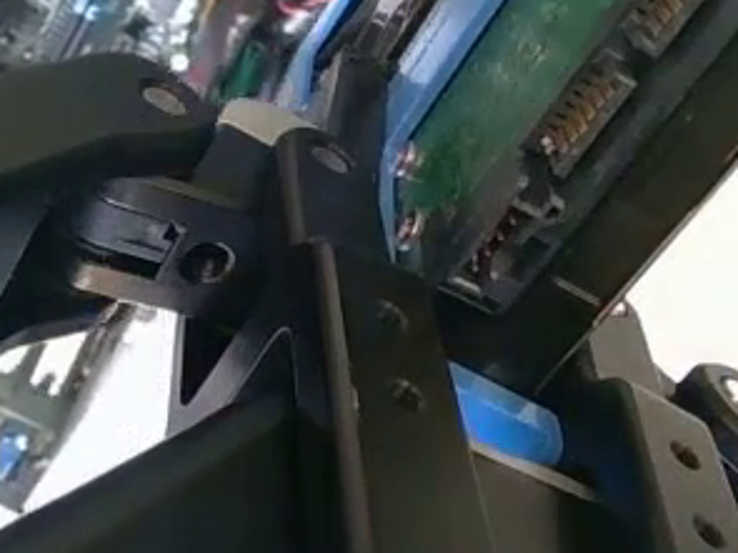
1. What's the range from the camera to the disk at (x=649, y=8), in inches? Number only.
3.8
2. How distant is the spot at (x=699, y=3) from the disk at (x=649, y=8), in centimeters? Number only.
0.5
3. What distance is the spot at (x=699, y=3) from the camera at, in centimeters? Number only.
9.3
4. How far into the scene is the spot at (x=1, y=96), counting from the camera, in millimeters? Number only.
95
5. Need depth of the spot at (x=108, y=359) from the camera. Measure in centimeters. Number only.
39.8
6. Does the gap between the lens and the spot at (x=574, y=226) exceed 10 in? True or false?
false
